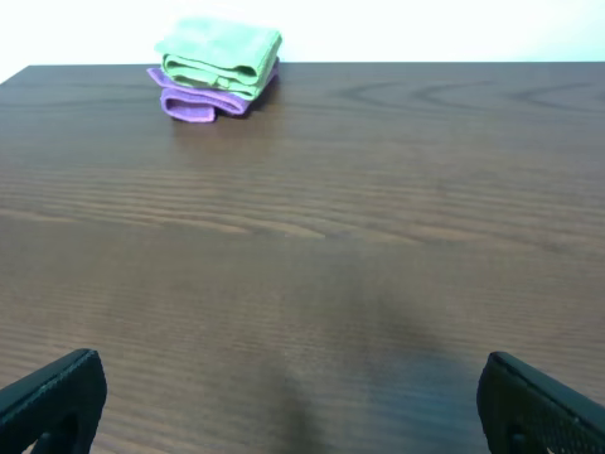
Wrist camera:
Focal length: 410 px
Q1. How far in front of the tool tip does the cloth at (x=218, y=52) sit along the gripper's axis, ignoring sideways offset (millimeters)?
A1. 423 mm

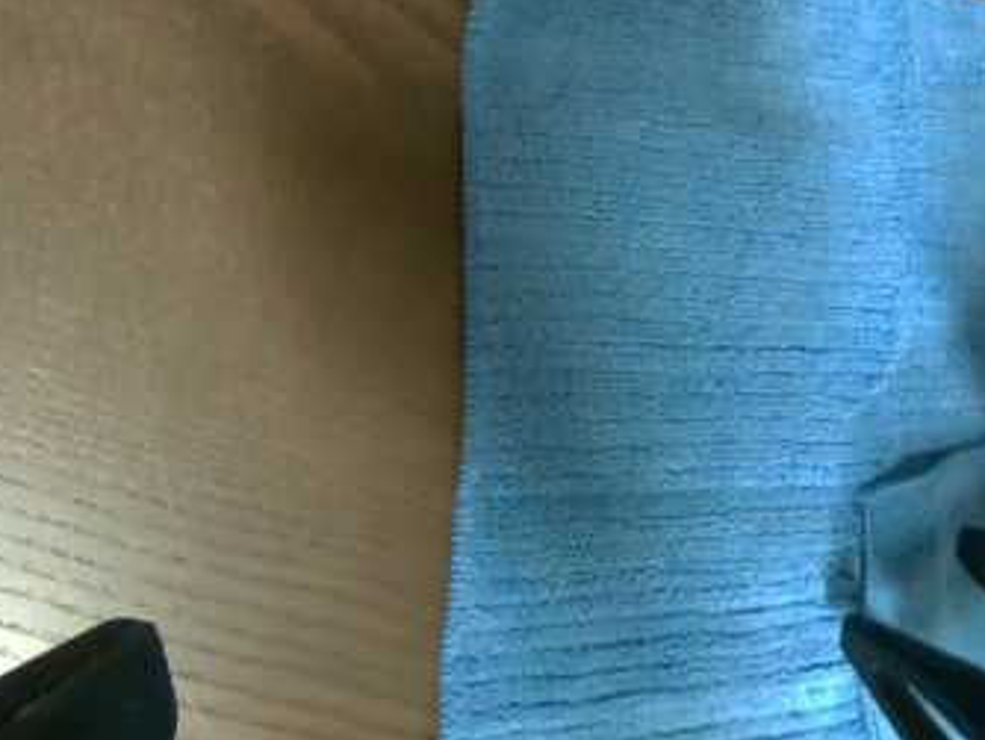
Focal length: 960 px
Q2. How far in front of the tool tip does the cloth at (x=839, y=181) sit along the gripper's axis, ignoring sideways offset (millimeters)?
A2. 234 mm

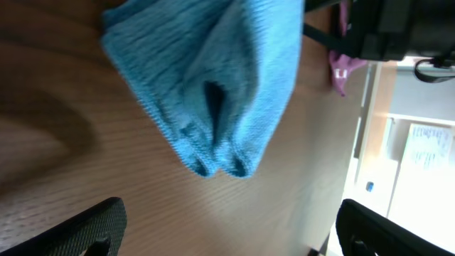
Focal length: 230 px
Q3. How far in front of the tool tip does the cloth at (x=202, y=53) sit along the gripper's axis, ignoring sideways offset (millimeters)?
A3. 51 mm

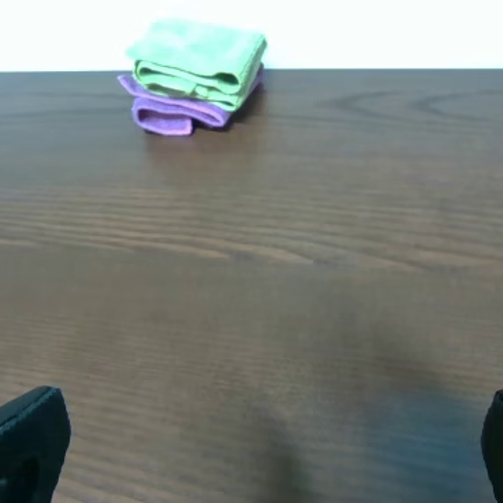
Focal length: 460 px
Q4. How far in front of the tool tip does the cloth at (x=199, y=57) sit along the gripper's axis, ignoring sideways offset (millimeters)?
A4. 424 mm

